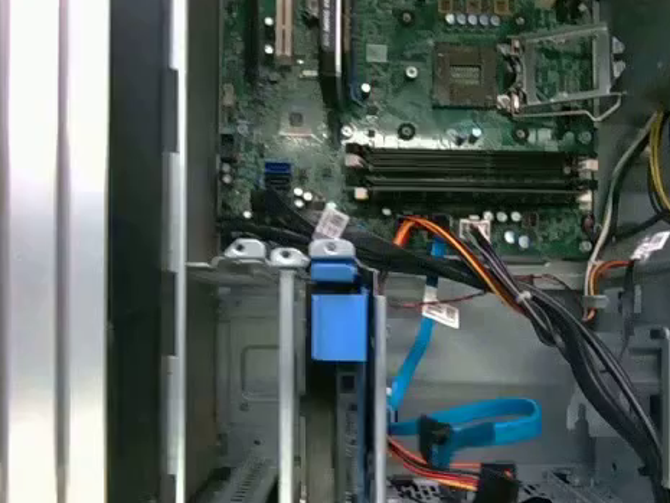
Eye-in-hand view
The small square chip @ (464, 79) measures 4 cm across.
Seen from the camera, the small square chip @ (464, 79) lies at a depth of 38 cm.
